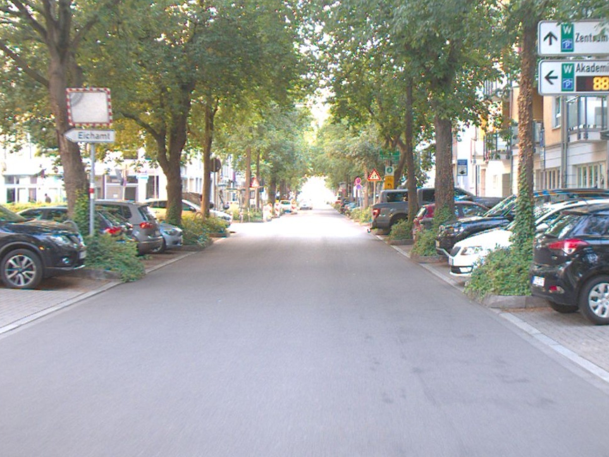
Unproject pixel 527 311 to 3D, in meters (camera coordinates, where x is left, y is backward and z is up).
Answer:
(-3.28, -14.95, -1.16)

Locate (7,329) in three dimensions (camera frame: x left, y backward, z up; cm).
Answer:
(385, -1333, -124)

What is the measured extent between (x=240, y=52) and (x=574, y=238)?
1748cm

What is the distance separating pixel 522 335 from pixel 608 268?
1569 mm

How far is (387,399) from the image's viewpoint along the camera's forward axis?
26.8 ft

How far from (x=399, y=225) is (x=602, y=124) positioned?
8699 millimetres

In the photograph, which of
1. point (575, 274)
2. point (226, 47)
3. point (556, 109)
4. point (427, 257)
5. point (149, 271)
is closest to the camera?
point (575, 274)

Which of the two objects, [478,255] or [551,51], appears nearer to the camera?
[551,51]

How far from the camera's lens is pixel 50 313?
49.3ft

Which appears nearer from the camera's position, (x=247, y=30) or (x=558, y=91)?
(x=558, y=91)

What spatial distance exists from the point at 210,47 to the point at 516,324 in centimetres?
2245

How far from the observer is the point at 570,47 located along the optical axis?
595 inches

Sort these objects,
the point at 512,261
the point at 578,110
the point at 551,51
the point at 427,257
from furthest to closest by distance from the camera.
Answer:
1. the point at 578,110
2. the point at 427,257
3. the point at 512,261
4. the point at 551,51

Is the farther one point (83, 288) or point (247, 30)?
point (247, 30)

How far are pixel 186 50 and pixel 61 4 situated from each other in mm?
9533

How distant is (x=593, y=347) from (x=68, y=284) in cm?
1128

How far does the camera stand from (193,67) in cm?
2953

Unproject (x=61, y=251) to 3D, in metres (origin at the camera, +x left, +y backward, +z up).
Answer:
(4.38, -18.54, -0.40)

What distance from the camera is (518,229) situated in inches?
660

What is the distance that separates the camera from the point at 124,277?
812 inches

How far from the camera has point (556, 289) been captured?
13.2 m

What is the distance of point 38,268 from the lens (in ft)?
60.8

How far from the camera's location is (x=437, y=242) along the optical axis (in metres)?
25.0
